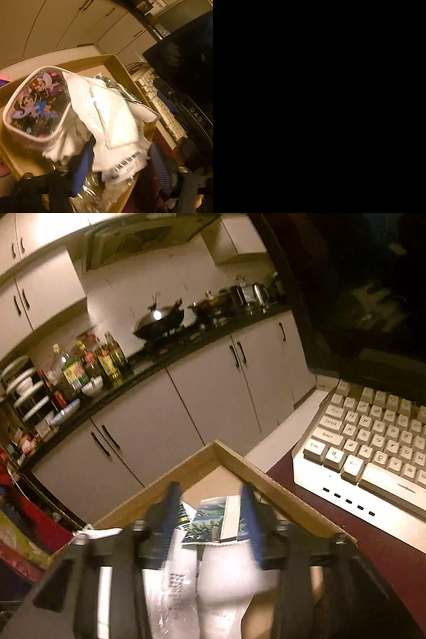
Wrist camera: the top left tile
Pixel [201, 38] is how far from the camera? Reply in plain English.
The depth at pixel [201, 38] is 27.8 cm.

Pixel [64, 129] is how far from the camera? Reply in plain English.
The depth at pixel [64, 129] is 11.8 cm.

The dark monitor seen at [206, 62] is how far from the camera? Reply in plain English.
The depth at the dark monitor seen at [206, 62] is 30.8 cm.

The cardboard box seen at [115, 66] is how far from the camera? Reply in plain English.
The depth at the cardboard box seen at [115, 66] is 30.8 cm.

The white plastic bag seen at [111, 115] is how far from the camera? Reply in plain English.
The depth at the white plastic bag seen at [111, 115] is 14.7 cm.

Pixel [135, 57] is how far from the camera? Reply in plain English.
The depth at pixel [135, 57] is 153.7 cm.

Say the depth of pixel [193, 52]. Reply in plain English.
Along the camera's viewing axis, pixel [193, 52] is 32.0 cm out.

